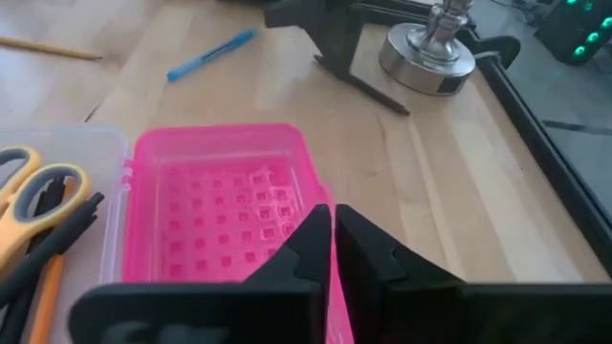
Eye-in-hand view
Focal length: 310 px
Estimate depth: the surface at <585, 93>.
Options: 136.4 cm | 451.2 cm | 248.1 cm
248.1 cm

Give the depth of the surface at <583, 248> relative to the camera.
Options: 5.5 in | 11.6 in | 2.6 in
11.6 in

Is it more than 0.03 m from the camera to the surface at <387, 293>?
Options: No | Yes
Yes

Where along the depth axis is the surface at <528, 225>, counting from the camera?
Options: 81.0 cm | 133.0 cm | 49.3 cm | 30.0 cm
30.0 cm

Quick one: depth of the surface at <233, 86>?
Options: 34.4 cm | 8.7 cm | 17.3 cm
34.4 cm

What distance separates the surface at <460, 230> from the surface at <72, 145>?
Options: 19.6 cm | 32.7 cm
32.7 cm

